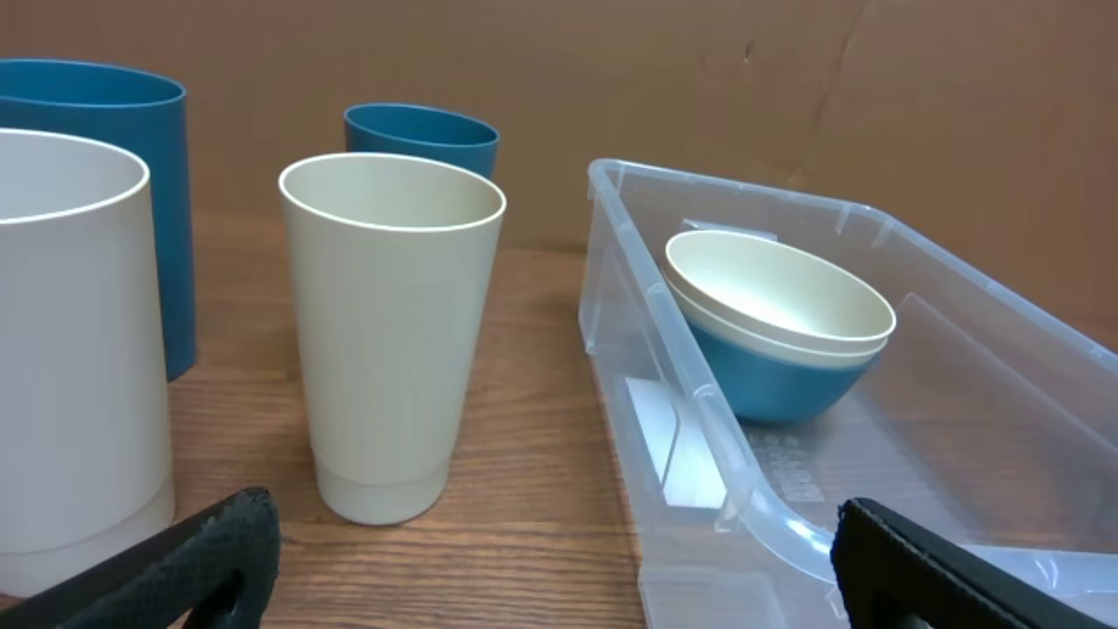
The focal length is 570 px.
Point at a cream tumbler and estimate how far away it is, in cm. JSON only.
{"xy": [428, 255], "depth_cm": 20.5}
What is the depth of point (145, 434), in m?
0.217
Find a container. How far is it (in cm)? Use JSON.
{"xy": [968, 435], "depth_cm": 38.2}
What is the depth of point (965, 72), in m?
0.581
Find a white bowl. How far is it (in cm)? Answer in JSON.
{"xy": [759, 282], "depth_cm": 47.3}
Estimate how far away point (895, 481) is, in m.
0.393
